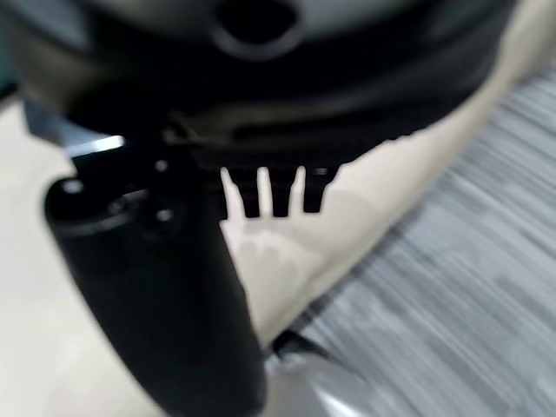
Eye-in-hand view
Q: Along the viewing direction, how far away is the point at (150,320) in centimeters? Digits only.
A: 6.0
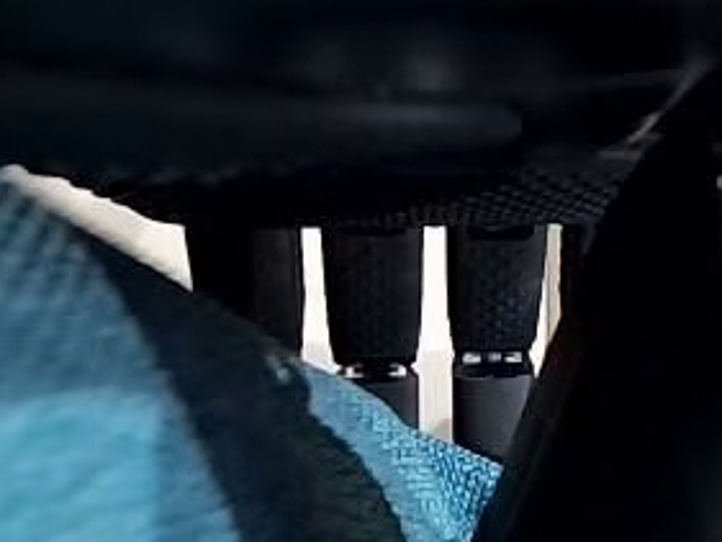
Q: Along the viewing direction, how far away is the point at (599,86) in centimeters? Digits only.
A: 6.2
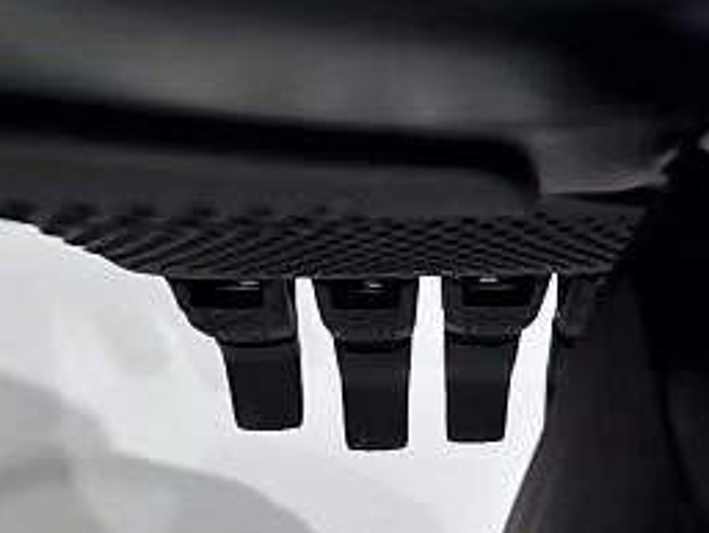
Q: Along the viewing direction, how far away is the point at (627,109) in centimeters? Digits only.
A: 6.4
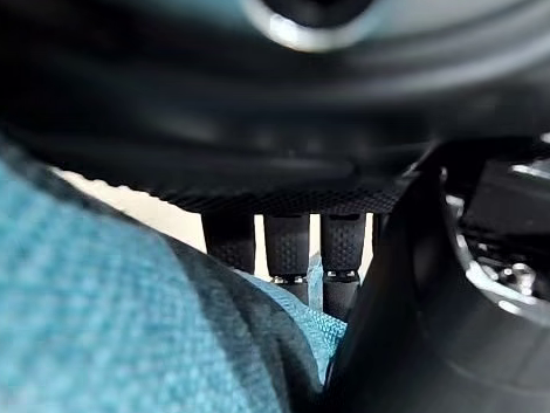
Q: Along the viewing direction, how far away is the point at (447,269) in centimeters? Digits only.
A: 5.5
